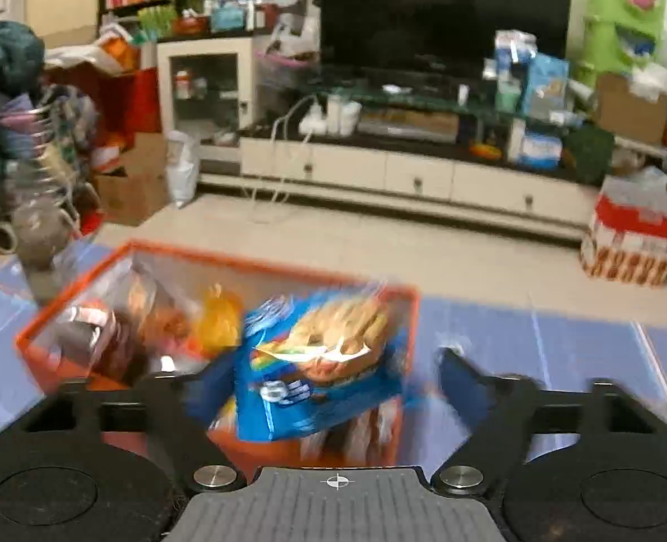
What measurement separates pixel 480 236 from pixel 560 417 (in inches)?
58.04

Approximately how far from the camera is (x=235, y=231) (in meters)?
1.464

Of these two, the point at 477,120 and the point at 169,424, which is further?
the point at 477,120

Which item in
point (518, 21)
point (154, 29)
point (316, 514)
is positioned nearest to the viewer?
point (316, 514)

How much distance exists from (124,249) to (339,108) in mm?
1227

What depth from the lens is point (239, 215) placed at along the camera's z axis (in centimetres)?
155.8

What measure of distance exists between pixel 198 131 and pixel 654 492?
1919 millimetres

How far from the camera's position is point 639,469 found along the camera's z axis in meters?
0.049

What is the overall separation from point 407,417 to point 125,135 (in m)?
1.796

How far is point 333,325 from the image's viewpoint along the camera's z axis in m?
0.129

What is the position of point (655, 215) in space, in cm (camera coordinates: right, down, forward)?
(106.6, -17.5, 107.8)

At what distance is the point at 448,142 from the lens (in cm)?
141.3

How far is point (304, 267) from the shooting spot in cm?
129.6

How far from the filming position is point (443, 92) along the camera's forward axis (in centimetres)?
144.1

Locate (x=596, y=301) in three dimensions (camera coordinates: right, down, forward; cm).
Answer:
(84.2, 10.4, 115.2)

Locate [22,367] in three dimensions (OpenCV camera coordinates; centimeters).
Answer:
(-34.1, 10.9, 35.6)

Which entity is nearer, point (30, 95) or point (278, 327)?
point (278, 327)

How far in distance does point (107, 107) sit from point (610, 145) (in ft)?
6.388

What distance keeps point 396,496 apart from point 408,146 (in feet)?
4.791

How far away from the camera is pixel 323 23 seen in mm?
1530

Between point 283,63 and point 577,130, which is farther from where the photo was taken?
point 283,63

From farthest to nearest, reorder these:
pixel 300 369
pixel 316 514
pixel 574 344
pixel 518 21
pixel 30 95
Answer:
pixel 518 21 → pixel 30 95 → pixel 574 344 → pixel 300 369 → pixel 316 514

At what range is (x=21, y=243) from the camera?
394 millimetres
